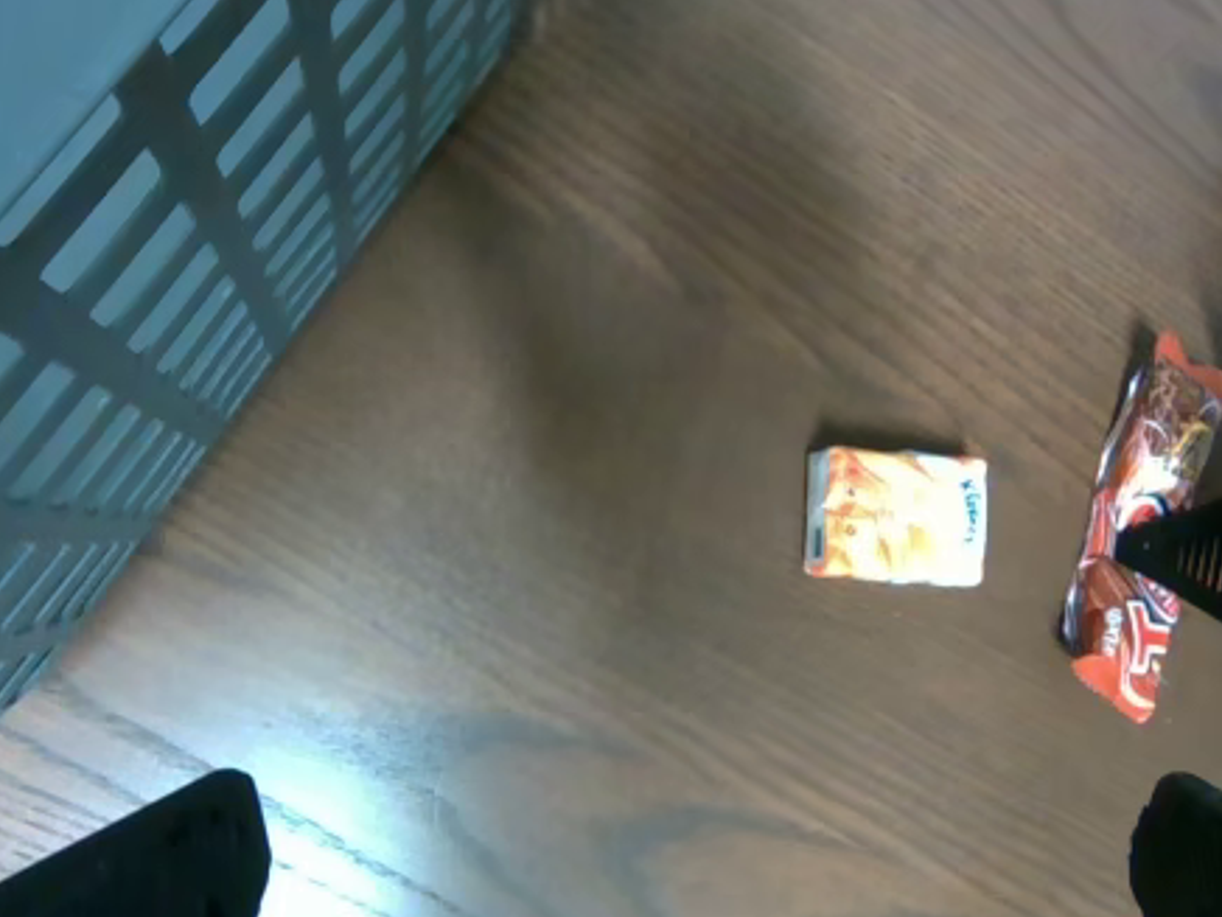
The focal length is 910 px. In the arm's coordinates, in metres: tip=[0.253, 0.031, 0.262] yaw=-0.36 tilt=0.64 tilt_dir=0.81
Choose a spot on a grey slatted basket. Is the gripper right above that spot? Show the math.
Grey slatted basket: at (7, 430)
Going straight down, the gripper lands at: (499, 674)
Error right in the picture: about -0.107 m
Error up in the picture: about 0.056 m
Picture right, in the arm's axes = (cos(yaw), sin(yaw)) = (cos(-0.36), sin(-0.36)) = (0.936, -0.352)
Picture up, in the arm's axes = (-sin(yaw), cos(yaw)) = (0.352, 0.936)
Move = error right * picture right + error up * picture up = -0.107 * (0.936, -0.352) + 0.056 * (0.352, 0.936) = (-0.080, 0.090) m
Target = tip + move = (0.253, 0.031) + (-0.080, 0.090) = (0.173, 0.121) m
Distance to move = sqrt((-0.080)^2 + 0.090^2) = 0.120 m
Lined up (within 0.02 m)? 0.120 >= 0.02, so no
